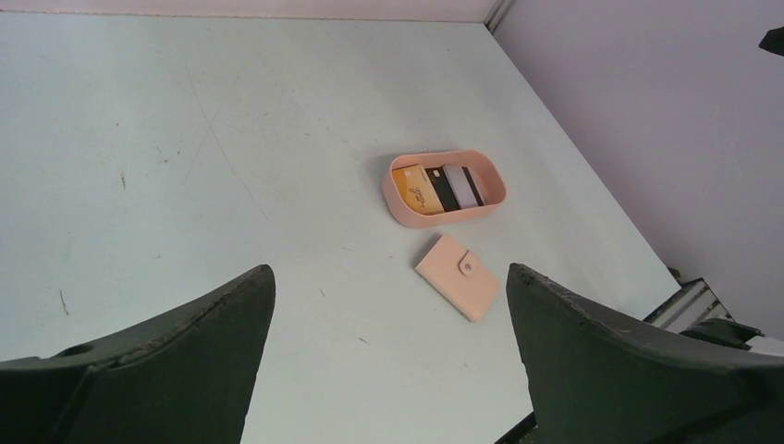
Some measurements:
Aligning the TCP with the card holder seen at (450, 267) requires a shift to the right.
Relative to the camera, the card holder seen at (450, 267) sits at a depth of 52.2 cm.
